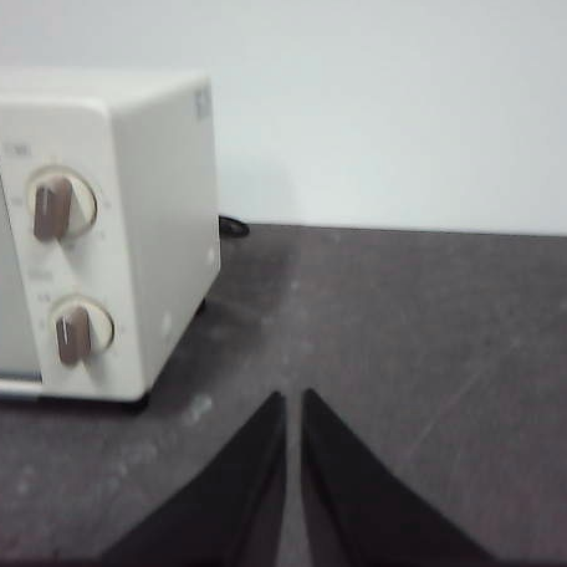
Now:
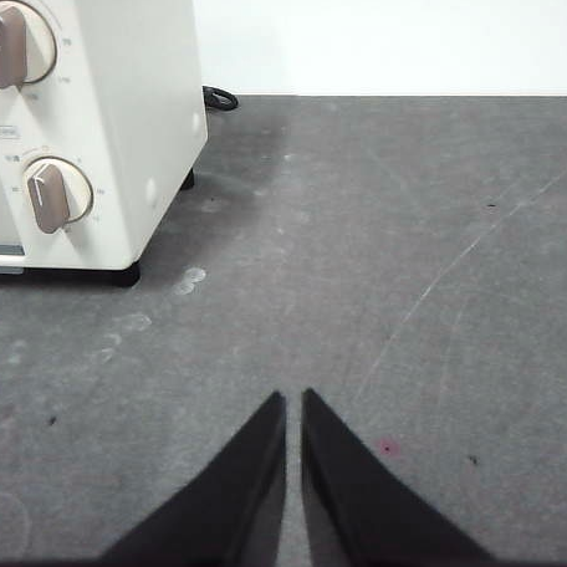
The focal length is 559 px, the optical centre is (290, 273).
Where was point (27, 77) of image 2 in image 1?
[68, 233]
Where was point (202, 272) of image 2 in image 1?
[208, 401]
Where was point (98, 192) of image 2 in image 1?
[119, 329]
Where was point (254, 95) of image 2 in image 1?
[264, 223]
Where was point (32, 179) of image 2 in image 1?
[61, 320]
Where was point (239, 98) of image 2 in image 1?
[250, 226]
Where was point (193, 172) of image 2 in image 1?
[205, 300]
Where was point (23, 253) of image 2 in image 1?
[41, 381]
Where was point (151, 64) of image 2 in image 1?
[175, 211]
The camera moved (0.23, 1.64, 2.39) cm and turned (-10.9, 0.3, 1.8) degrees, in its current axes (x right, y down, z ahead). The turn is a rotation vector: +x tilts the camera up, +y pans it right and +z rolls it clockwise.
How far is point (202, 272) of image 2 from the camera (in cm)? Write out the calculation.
Match in image 1: (208, 401)
Lens distortion: small
Without the rotation = (208, 401) rotated by (10.9, -0.3, -1.8) degrees = (209, 295)
Disparity in y = 295 - 272 = 23 px
Pixels from centre = 295 - 273 = 22 px
Depth = (focal length * move down - pixels from centre * move ahead) / disparity = (559 * 1.64 - 22 * 2.39) / 23 = (916.76 - 52.58) / 23 = 864.18 / 23 = 37.6 cm
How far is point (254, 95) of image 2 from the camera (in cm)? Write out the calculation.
Match in image 1: (264, 223)
Lens distortion: small
Without the rotation = (264, 223) rotated by (10.9, -0.3, -1.8) degrees = (257, 114)
Disparity in y = 114 - 95 = 19 px
Pixels from centre = 114 - 273 = -159 px
Depth = (focal length * move down - pixels from centre * move ahead) / disparity = (559 * 1.64 - (-159) * 2.39) / 19 = (916.76 - (-380.01)) / 19 = 1296.77 / 19 = 68.3 cm
